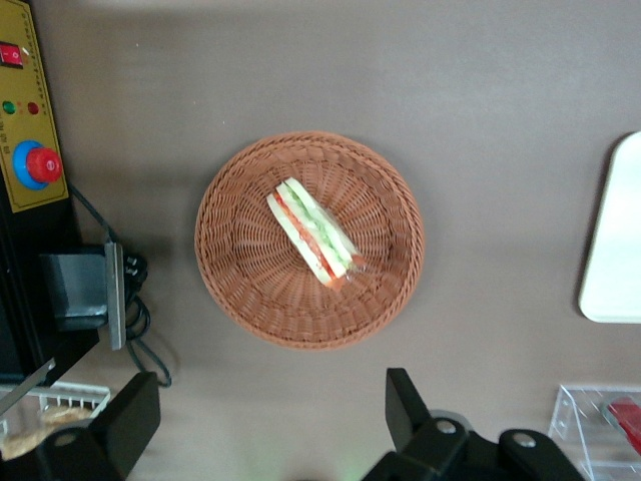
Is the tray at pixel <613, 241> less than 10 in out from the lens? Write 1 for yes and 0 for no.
0
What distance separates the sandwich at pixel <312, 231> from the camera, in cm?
Around 44.5 cm.
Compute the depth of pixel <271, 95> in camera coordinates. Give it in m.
Around 0.493 m.
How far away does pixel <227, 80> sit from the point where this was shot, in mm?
Around 490 mm.
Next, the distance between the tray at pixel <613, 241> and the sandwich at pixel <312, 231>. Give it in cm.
Around 41.5 cm.
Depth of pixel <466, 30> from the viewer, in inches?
Around 18.1 in.
